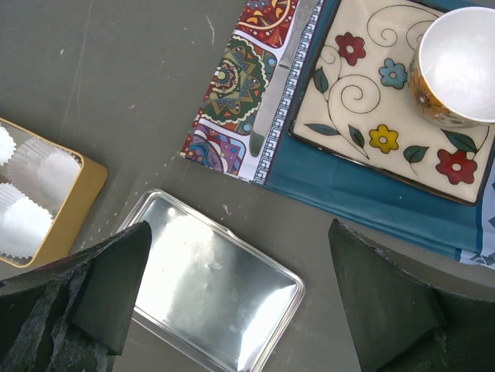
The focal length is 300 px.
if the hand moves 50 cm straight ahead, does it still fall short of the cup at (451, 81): No.
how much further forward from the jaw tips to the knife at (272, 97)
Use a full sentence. Depth-wise, along the approach, the knife at (272, 97) lies in front of the fingers by 22.0 cm.
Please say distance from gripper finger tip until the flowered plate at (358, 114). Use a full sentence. Measured at the fingertips, my distance to the flowered plate at (358, 114) is 24.4 cm.
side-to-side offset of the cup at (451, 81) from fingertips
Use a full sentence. The horizontal offset in the image from the tool tip to the cup at (451, 81) is 22.8 cm to the right.
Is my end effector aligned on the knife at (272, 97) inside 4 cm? No.
